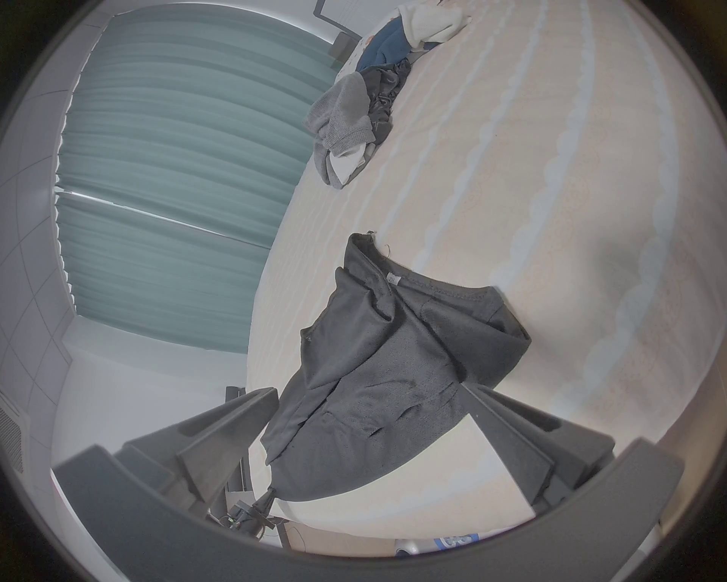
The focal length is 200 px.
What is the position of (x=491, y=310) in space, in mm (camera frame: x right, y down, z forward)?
(78, 12, 107)

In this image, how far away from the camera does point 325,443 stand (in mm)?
208

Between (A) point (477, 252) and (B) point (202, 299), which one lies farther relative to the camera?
(B) point (202, 299)

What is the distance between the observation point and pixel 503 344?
0.096m

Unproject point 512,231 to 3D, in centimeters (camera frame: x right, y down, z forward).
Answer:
(10.0, -4.0, 11.0)

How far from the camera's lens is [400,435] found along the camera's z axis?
0.431 feet

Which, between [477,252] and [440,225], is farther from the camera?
[440,225]

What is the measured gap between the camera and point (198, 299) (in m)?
1.655

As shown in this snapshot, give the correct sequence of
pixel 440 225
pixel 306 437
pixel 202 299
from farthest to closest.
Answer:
pixel 202 299 > pixel 306 437 > pixel 440 225

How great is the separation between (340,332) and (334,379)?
5.7 cm

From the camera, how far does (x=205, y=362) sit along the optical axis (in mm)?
1939

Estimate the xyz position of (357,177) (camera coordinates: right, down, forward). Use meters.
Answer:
(-0.010, -0.215, 0.340)

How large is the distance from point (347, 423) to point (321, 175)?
50.1cm

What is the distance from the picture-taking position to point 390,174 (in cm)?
24.7

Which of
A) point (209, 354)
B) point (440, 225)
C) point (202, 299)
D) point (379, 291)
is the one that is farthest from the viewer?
point (209, 354)

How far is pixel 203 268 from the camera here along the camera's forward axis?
1501 millimetres

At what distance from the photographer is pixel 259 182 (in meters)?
1.281

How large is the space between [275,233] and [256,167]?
0.563m

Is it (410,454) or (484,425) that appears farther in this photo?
(410,454)

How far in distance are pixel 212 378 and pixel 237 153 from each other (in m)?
2.351

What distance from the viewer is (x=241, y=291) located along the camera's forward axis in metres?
1.800

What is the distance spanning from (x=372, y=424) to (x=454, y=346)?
0.101 metres

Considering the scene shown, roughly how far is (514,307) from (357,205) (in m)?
0.274
